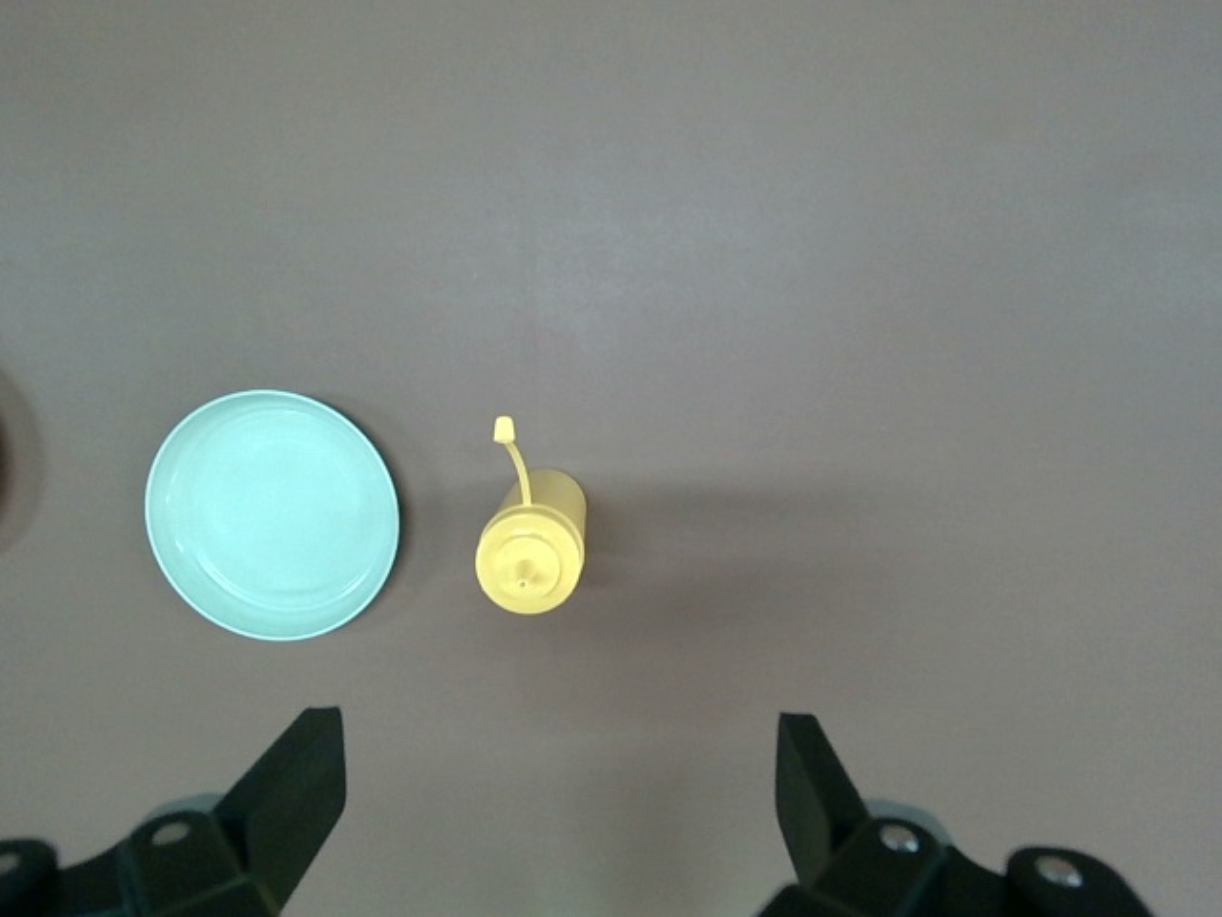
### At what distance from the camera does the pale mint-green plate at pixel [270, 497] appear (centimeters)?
58 centimetres

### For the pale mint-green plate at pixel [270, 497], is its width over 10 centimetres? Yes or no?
Yes

